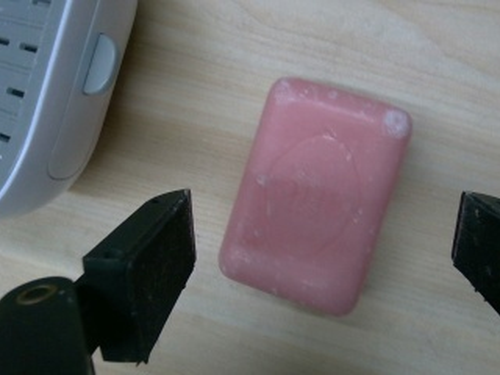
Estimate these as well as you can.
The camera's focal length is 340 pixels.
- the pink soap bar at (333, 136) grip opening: 5.2 cm
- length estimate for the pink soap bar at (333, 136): 7.6 cm
